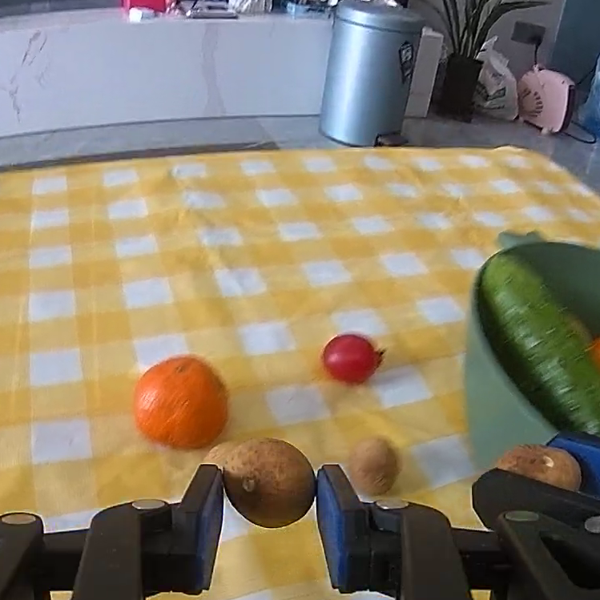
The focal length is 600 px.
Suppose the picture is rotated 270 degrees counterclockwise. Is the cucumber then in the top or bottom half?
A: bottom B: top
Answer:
A: bottom
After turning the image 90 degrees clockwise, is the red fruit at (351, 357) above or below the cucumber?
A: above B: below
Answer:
A: above
